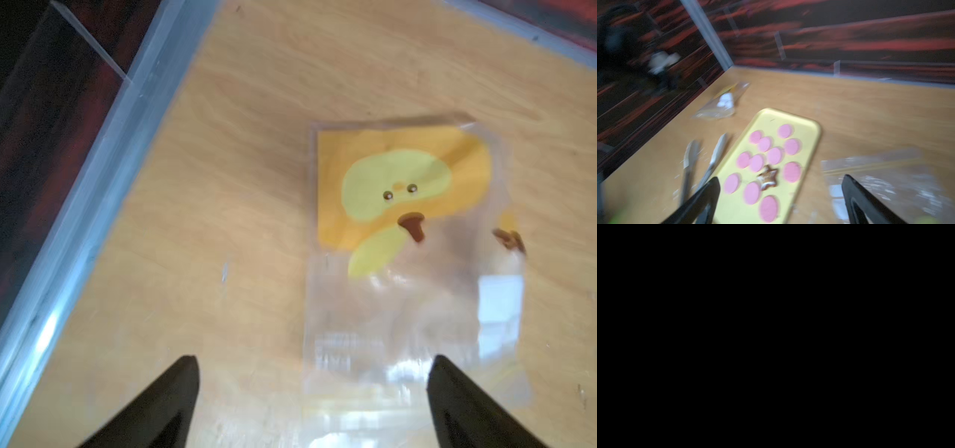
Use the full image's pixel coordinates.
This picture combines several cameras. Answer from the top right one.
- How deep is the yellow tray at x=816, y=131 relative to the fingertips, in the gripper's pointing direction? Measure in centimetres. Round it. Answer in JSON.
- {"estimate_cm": 22}
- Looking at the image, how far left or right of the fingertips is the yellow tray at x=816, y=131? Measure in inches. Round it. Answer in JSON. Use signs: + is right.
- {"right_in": 4}
